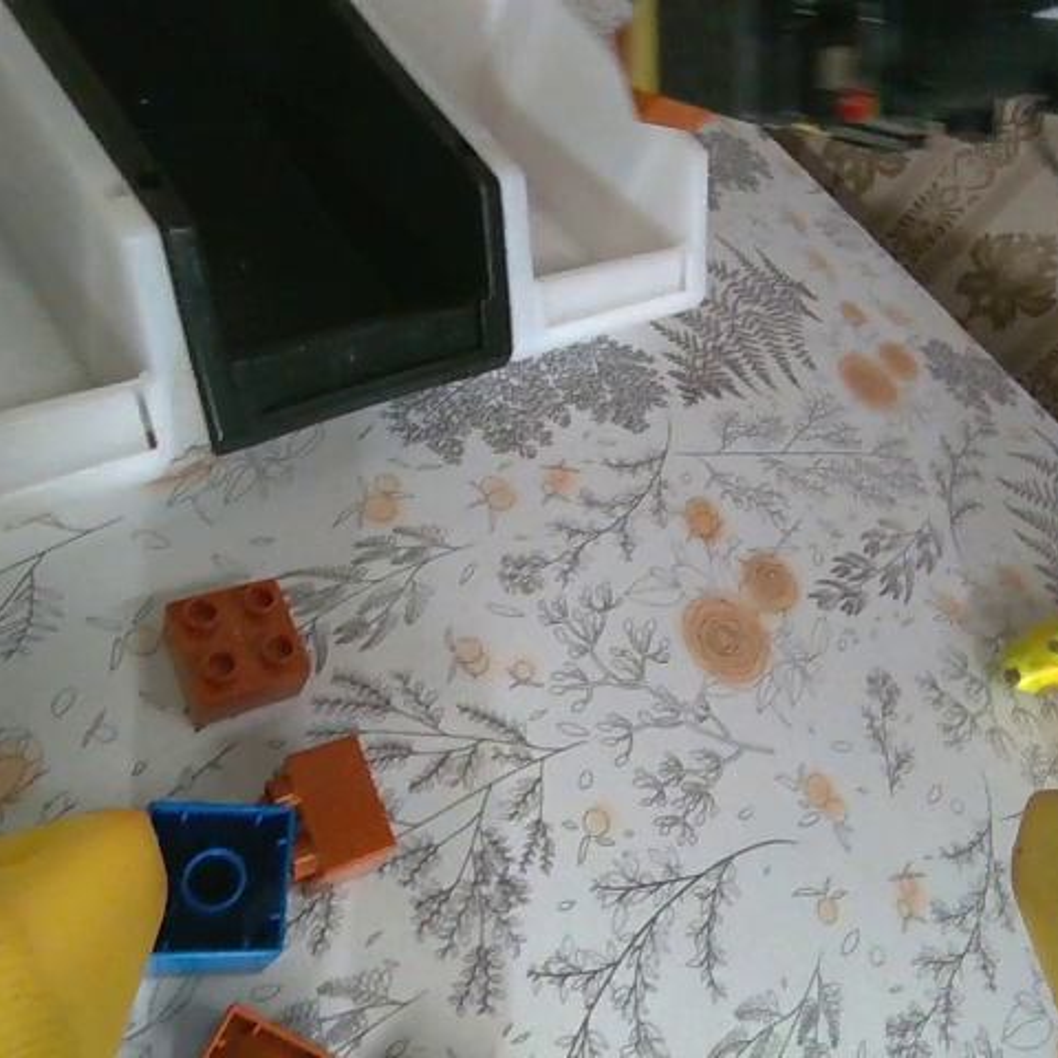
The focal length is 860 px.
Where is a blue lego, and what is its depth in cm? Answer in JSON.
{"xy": [219, 882], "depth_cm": 19.0}
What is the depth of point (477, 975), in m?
0.237
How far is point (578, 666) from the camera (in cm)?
30.4
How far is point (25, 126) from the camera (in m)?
0.243
